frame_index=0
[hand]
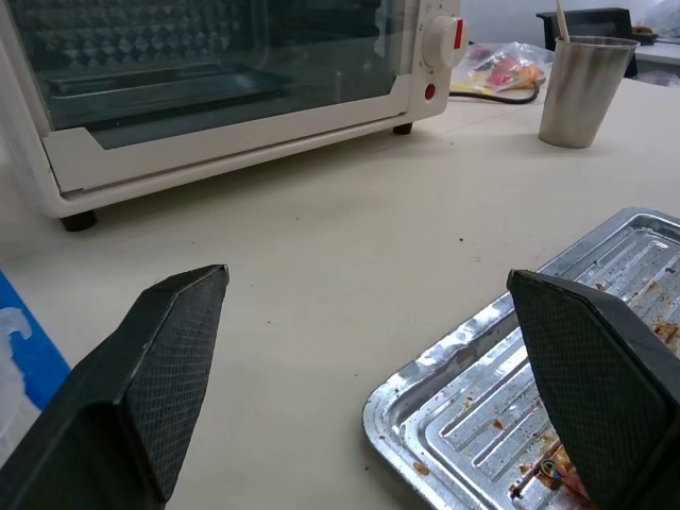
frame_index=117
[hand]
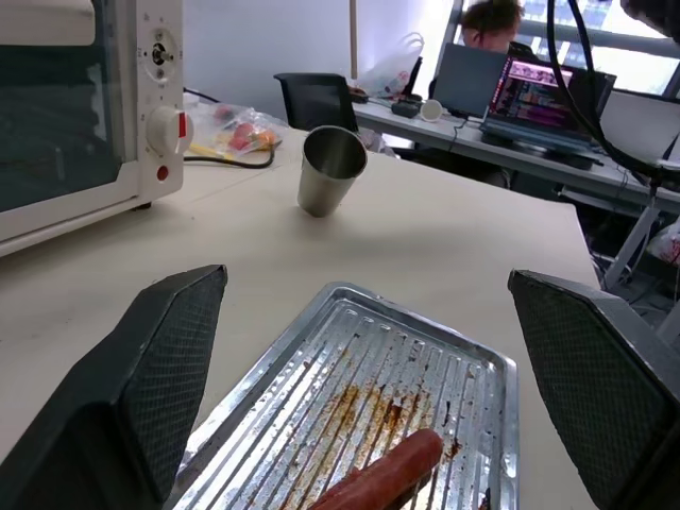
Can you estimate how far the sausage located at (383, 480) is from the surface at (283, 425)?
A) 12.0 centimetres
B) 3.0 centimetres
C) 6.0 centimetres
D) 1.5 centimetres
C) 6.0 centimetres
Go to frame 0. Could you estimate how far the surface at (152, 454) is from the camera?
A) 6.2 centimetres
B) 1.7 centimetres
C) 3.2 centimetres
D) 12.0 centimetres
A) 6.2 centimetres
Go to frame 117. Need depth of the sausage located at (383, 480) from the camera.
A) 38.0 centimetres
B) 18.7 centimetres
B) 18.7 centimetres
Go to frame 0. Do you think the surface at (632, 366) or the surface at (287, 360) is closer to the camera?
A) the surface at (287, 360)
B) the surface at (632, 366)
B) the surface at (632, 366)
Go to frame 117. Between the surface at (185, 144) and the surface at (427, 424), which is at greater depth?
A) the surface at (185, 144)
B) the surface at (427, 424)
A) the surface at (185, 144)
